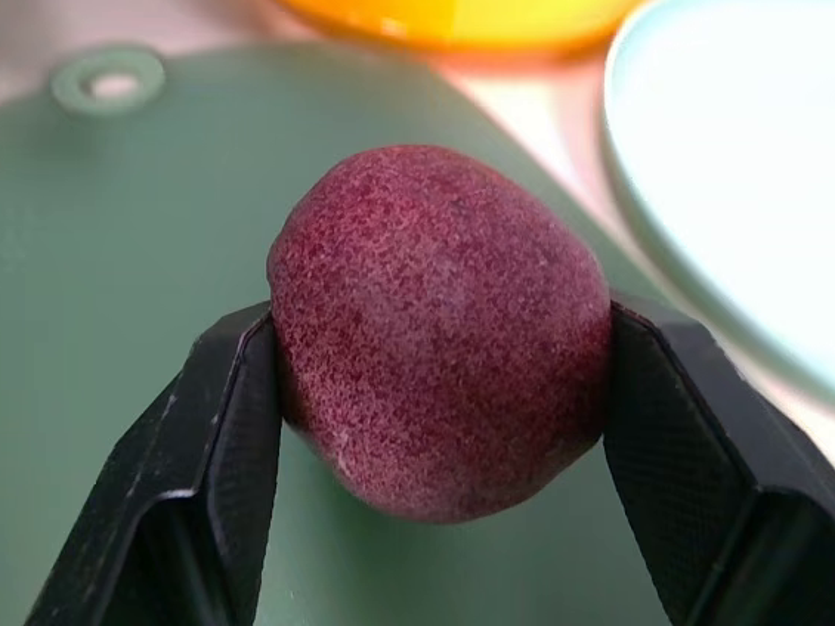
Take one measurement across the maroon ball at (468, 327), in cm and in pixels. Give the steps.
Actual span ≈ 4.7 cm
Edge pixels: (283, 352), (608, 310)
Span in the image = √((608 − 283)² + (352 − 310)²) = 328 px
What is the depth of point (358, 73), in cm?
21.3
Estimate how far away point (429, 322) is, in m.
0.076
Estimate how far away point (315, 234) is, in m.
0.085
